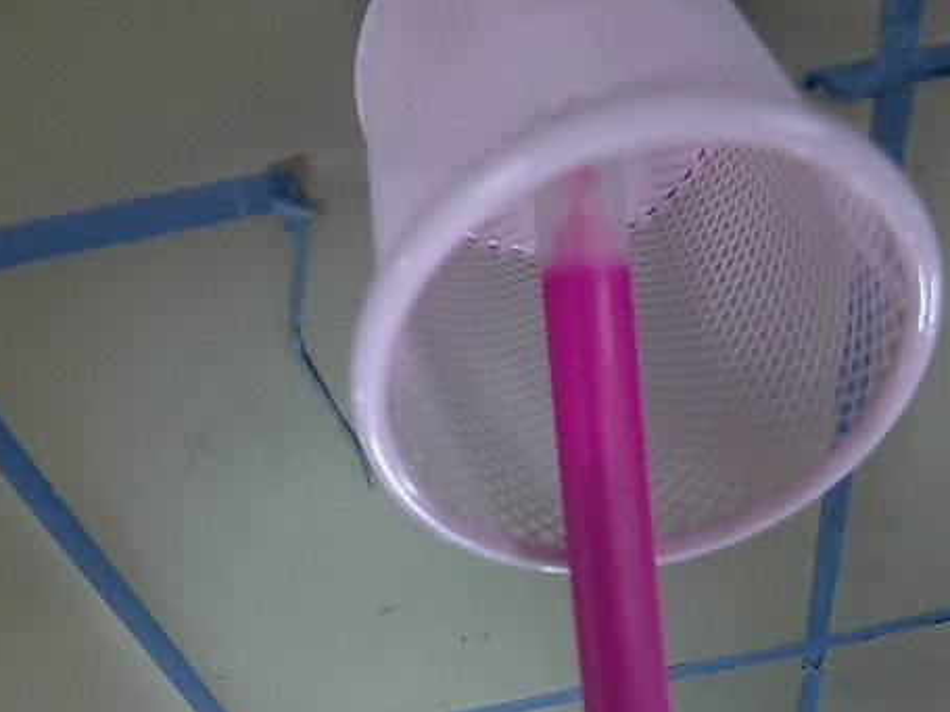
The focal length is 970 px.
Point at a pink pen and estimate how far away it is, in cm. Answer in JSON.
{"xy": [604, 483], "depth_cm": 13.4}
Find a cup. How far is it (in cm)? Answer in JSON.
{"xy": [510, 130], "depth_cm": 12.2}
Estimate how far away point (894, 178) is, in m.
0.130
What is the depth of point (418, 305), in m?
0.191
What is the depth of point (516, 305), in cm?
21.6
